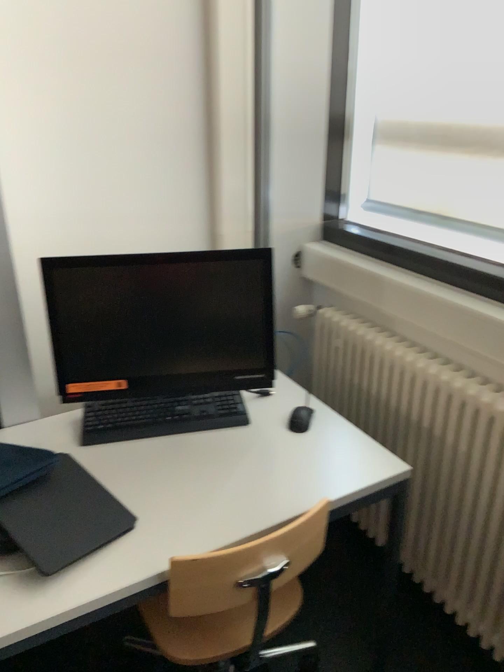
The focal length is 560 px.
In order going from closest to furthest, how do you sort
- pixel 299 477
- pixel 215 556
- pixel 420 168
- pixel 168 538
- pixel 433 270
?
pixel 215 556, pixel 168 538, pixel 299 477, pixel 433 270, pixel 420 168

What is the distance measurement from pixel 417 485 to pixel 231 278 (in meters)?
0.87

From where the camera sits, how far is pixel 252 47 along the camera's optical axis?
5.87ft

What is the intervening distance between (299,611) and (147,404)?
0.90 m

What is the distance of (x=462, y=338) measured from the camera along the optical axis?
1.52 m

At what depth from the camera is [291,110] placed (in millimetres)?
1972

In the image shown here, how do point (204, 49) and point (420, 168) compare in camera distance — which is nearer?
point (204, 49)

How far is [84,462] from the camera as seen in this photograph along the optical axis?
139cm

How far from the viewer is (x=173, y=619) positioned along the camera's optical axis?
1243 millimetres

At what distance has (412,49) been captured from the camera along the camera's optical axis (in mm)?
2107

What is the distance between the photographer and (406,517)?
1.78 metres

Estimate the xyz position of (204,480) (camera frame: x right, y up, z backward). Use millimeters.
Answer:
(-109, -359, -1328)

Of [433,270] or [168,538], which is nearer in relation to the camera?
[168,538]

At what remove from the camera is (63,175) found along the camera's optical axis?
1646mm

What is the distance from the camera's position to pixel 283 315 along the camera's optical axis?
2338mm

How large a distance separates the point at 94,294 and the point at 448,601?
1.38 meters

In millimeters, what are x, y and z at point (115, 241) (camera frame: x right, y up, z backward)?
(-432, 278, -1791)

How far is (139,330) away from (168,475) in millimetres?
381

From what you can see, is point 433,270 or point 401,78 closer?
point 433,270

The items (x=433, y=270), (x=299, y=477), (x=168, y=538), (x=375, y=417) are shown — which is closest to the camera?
(x=168, y=538)

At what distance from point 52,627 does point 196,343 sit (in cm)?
73

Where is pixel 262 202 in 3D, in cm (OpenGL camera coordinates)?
(4, 45, -201)

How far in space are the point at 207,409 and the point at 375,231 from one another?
917 mm
